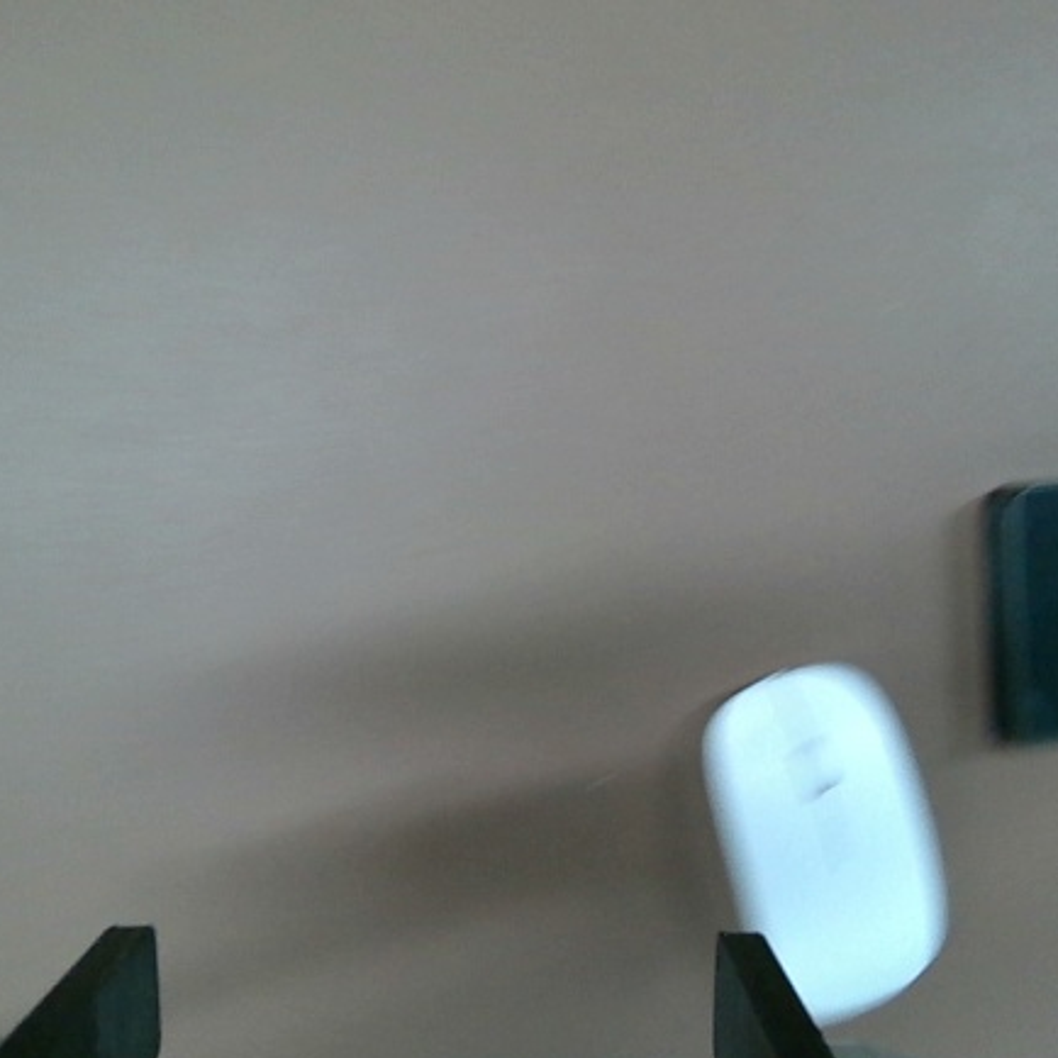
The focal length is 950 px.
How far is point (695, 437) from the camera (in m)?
0.28
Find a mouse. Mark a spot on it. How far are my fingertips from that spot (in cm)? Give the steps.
Where the fingertips would meet: at (438, 952), depth ~ 16.4 cm
Mouse: at (822, 822), depth ~ 24.7 cm
Forward = object depth - fingertip depth = 24.7 - 16.4 = 8.3 cm
Right of the fingertips ~ 9.6 cm
Down from the fingertips ~ -0.3 cm
Total distance = sqrt(forward**2 + right**2 + down**2) = sqrt(8.3**2 + 9.6**2 + (-0.3)**2) = 12.7 cm
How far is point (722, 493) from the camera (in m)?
0.28
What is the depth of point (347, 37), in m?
0.26
